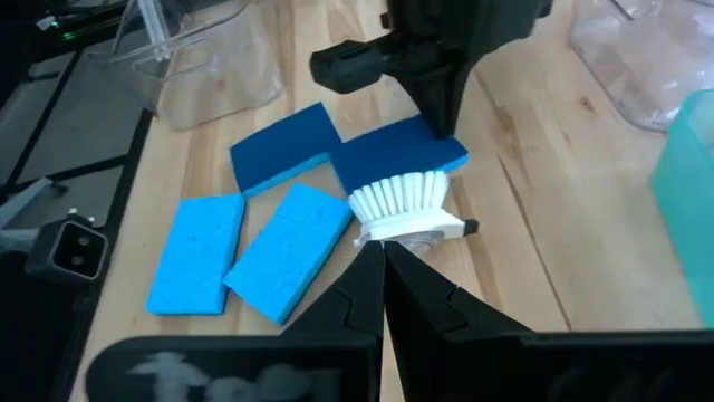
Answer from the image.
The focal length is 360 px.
Say the depth of the point at (315, 225). Report lengths in cm. Leave out the unit.
28.9

From where this photo was taken, how far away is the point at (111, 150) (cm)? Leave out the unit.
184.1

the point at (218, 246) or the point at (83, 195) nearer to camera
point at (218, 246)

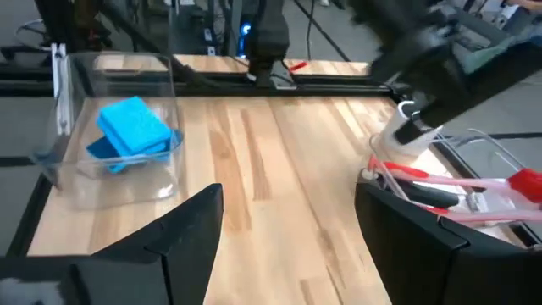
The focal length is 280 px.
Say the depth of the point at (408, 245). Report lengths in cm. Leave out the unit.
7.5

From where this photo was taken, how far away is the point at (223, 278) (cm)? Leave out the unit.
34.2

the point at (245, 115) or the point at (24, 40) nearer to camera
point at (245, 115)

